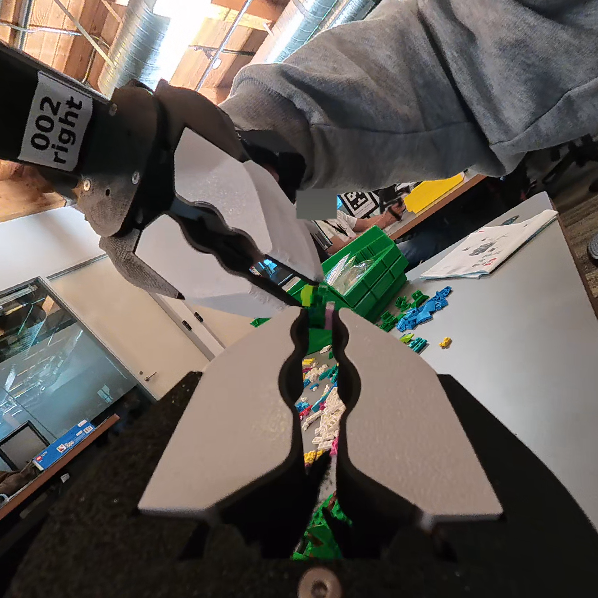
What's the distance to pixel (x=24, y=499) from the camera position? Answer in metres. Just the number. -> 1.375
Determine whether pixel (x=389, y=135) is located at a distance greater than 0.13 m from the camera. (yes/no) -> Yes.
Pixel (x=57, y=58) or pixel (x=451, y=344), which one's closer? -> pixel (x=451, y=344)
how far is pixel (x=24, y=499) from pixel (x=354, y=49) in real life
Answer in metres. Just the number. -> 1.823
What's the depth of pixel (x=84, y=307) in this frame? Answer in metres. Just the number. -> 4.176
What's the camera's distance to pixel (x=354, y=49)? Answer in metres. Just the number. -> 0.268
